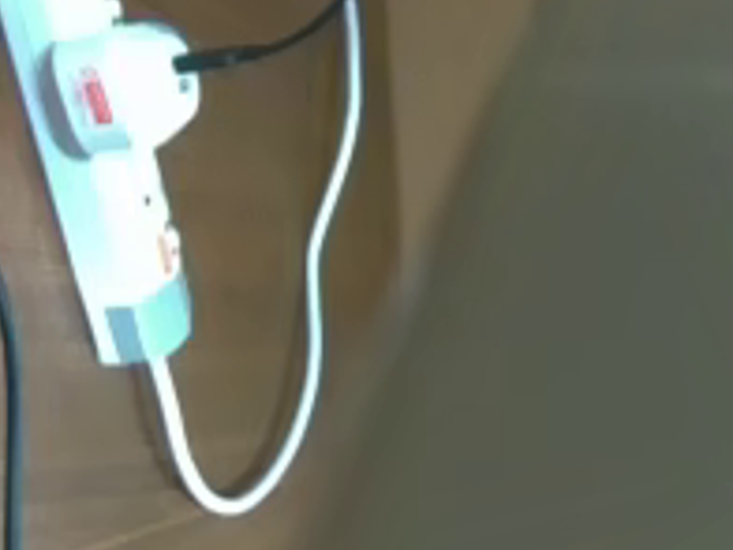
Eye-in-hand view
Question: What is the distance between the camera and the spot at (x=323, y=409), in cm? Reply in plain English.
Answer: Relative to the camera, the spot at (x=323, y=409) sits at a depth of 83 centimetres.

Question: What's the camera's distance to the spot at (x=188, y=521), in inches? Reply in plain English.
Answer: The distance between the lens and the spot at (x=188, y=521) is 26 inches.

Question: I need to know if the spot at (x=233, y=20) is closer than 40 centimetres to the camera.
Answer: nope

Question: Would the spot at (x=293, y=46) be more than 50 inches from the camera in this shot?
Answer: nope

